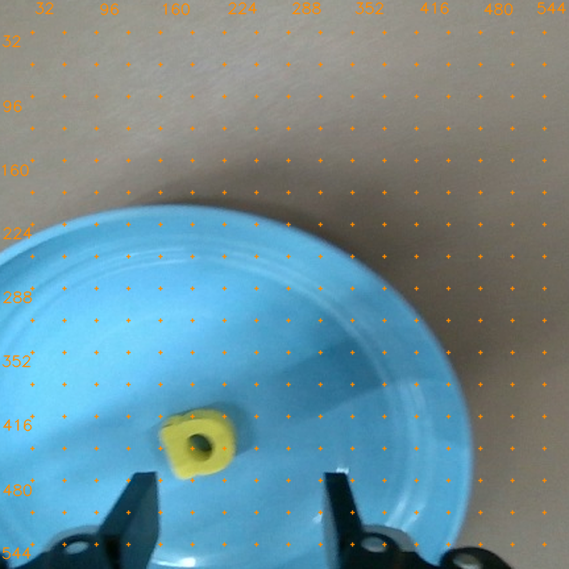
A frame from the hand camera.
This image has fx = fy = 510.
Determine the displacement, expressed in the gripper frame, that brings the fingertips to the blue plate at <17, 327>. For the jaws to reach the blue plate at <17, 327>, they need to travel 7.4 centimetres to the left, 5.5 centimetres up and 0.9 centimetres forward.
